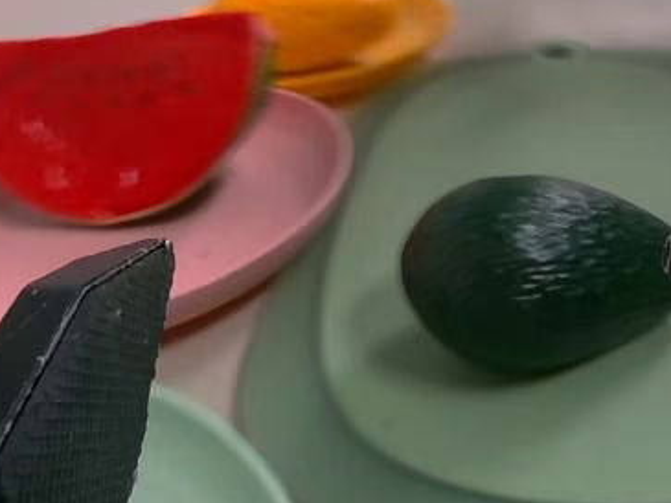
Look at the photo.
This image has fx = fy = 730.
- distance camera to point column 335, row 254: 26.5 centimetres.
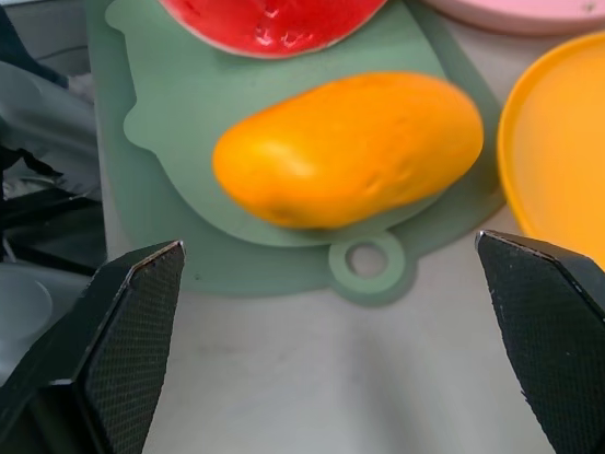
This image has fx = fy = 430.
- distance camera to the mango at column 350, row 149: 15.7 centimetres.
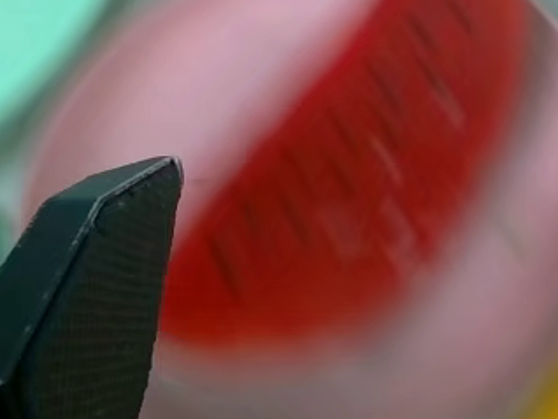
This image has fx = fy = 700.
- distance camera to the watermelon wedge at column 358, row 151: 18.9 centimetres.
